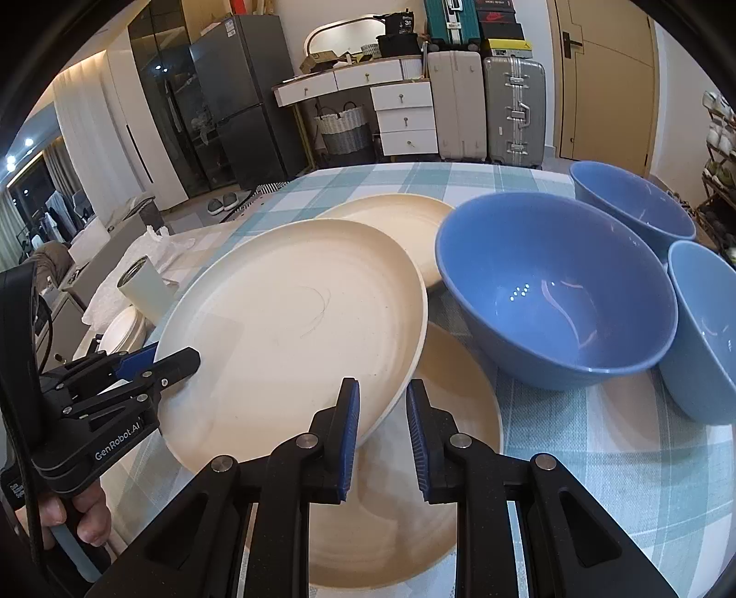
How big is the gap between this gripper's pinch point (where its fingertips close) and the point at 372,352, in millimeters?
35

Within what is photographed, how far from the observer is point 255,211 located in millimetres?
460

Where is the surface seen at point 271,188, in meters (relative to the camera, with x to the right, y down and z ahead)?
(-0.804, -0.943, 1.780)

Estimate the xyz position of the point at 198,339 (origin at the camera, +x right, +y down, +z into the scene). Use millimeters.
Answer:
(-146, 16, 190)

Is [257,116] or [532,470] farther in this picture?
[257,116]

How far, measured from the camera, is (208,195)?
209.5 cm

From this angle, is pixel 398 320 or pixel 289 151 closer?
pixel 398 320

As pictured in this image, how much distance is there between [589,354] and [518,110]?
5.217ft

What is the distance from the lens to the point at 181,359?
161 millimetres

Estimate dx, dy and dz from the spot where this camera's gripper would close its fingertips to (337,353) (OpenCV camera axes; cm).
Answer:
(-2.7, -1.6, 3.3)

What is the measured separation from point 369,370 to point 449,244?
0.093m

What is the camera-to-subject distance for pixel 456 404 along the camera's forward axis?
0.165 metres

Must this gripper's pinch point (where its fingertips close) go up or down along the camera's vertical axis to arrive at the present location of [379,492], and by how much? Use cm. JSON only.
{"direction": "down", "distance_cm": 6.4}

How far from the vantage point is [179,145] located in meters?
1.676

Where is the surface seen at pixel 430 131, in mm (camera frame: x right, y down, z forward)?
(286, -1093, 1369)

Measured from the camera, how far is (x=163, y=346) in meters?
0.171

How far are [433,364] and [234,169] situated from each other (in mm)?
2338

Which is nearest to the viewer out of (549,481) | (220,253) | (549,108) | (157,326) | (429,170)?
(549,481)

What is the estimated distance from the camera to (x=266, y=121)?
4.720 ft

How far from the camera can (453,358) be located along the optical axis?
17.9 centimetres

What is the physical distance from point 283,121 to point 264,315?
201.8cm

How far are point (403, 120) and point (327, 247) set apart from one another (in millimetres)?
1596

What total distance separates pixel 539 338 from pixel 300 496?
0.185 meters

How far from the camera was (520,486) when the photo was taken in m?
0.062

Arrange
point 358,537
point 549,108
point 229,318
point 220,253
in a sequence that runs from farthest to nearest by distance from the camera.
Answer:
point 549,108 → point 220,253 → point 229,318 → point 358,537

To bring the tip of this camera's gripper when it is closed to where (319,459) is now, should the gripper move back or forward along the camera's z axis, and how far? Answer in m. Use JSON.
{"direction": "back", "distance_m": 0.055}
